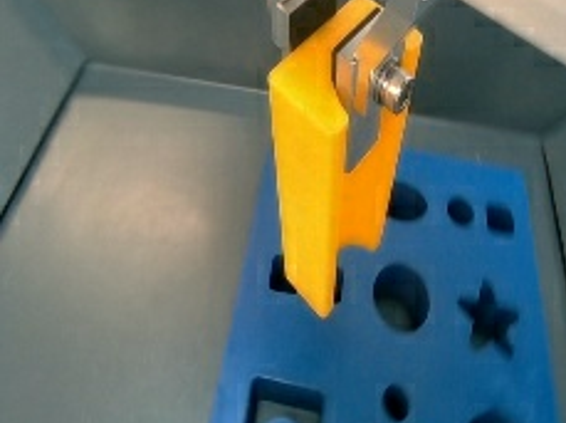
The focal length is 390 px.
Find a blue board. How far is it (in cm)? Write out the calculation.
Pixel: (426, 392)
Endpoints: (231, 336), (544, 336)
Apparent size = 544 - 231 = 313 px
Physical size ≈ 22.9 cm
Depth = focal length × physical size / apparent size = 390 × 22.9 / 313 = 28.5 cm
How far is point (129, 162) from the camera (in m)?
0.402
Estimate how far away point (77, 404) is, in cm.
30.0
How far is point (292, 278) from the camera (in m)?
0.192
